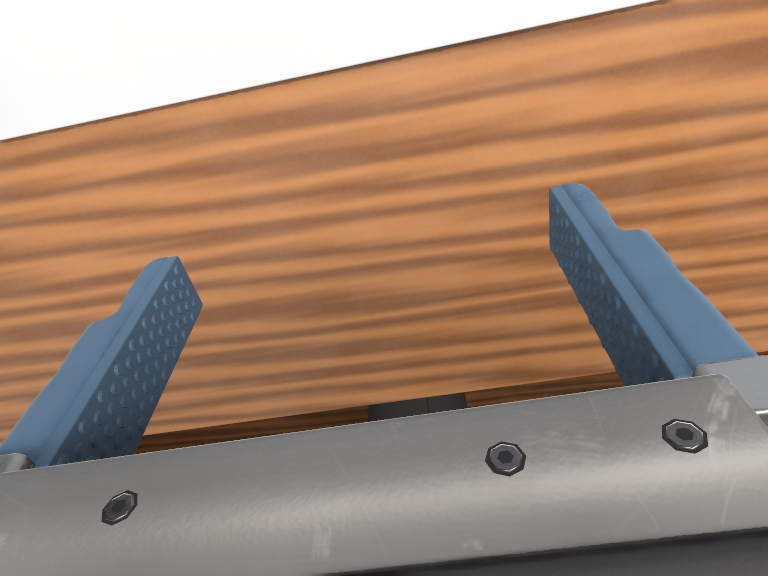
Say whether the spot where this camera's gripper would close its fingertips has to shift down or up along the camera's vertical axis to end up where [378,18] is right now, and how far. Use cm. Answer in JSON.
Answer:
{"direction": "up", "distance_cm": 12.6}

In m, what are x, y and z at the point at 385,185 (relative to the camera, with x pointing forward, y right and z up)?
(0.317, 0.001, 0.064)

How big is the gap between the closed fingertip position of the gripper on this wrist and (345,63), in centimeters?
16.0

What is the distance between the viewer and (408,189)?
0.319 m

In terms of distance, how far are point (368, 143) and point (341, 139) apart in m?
0.016

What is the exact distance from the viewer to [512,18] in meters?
0.258

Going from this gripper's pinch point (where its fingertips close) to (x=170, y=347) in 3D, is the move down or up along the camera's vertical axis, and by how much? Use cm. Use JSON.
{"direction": "down", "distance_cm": 2.8}

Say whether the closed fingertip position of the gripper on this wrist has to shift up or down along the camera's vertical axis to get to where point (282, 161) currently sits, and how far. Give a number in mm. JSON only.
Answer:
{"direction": "up", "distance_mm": 66}

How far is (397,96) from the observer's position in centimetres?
28.6

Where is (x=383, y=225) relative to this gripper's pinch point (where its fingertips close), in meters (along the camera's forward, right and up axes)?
(0.180, 0.006, 0.030)

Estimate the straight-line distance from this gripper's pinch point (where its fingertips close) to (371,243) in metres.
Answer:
0.188

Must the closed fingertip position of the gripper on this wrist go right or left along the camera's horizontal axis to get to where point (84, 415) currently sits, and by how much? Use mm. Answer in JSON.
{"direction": "left", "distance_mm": 56}

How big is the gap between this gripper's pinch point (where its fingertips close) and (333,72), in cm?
16.6

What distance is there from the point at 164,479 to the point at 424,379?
0.356 m

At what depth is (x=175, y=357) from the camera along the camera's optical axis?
0.142m

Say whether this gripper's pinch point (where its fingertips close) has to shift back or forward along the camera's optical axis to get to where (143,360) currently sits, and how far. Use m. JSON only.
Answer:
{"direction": "back", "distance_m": 0.027}

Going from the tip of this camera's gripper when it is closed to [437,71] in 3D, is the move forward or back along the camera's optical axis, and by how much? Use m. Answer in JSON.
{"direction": "forward", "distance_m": 0.124}

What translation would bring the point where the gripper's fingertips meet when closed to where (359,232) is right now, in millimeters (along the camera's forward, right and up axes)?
(183, -10, 26)

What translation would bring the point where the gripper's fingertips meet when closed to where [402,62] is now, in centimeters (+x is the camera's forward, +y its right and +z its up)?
(12.2, 1.6, 11.2)

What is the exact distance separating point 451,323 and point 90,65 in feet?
0.911
